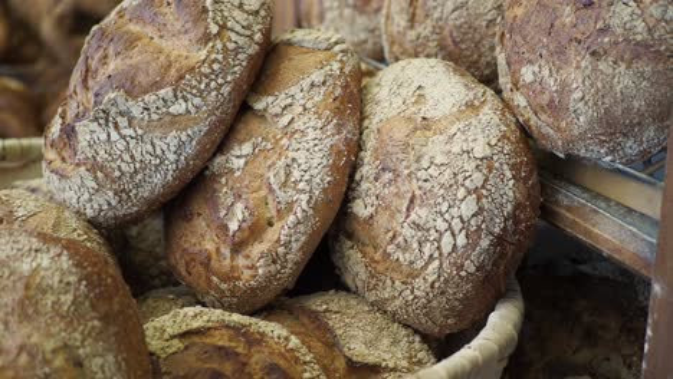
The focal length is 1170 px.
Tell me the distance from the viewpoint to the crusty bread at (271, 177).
Judging by eye, the crusty bread at (271, 177) is 97.8 cm from the camera.
